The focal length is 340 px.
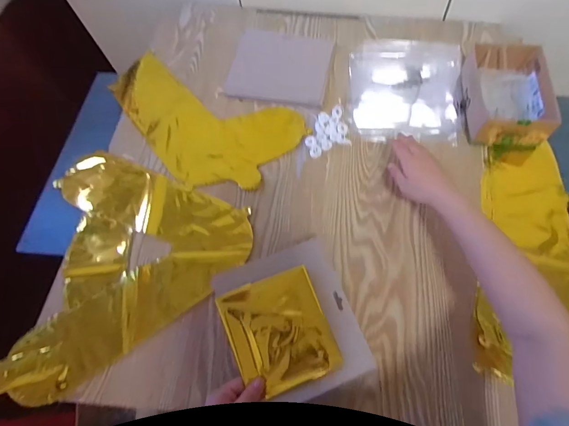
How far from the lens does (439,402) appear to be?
1.457 ft

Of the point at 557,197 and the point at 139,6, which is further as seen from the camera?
the point at 139,6

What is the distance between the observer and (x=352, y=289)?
51.5cm

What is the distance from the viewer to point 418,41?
70.3 centimetres

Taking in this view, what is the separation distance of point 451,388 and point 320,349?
191mm

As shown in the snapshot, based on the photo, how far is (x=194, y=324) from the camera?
52.3 centimetres

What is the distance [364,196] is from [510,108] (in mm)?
327

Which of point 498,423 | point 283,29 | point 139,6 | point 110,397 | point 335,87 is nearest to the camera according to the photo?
point 498,423

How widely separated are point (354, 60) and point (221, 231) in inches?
17.21

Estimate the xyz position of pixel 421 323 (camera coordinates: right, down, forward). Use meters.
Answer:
(0.203, 0.163, 0.486)

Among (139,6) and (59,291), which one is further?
(139,6)

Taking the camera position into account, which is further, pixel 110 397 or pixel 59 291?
pixel 59 291

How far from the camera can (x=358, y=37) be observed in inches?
28.88

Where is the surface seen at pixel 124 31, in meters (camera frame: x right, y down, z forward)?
(-0.512, -0.592, 1.166)

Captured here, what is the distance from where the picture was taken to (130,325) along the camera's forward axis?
520 millimetres

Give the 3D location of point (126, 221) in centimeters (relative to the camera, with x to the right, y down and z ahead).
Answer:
(-26.0, 1.5, 59.7)

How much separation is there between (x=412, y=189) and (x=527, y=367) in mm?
261

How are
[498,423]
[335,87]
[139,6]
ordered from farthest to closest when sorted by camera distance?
[139,6] → [335,87] → [498,423]

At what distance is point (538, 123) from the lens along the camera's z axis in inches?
20.99

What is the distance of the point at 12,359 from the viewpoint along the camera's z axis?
0.521 metres

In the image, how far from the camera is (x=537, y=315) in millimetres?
336

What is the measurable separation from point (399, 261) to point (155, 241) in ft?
1.287

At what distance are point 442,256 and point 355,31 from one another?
529 mm
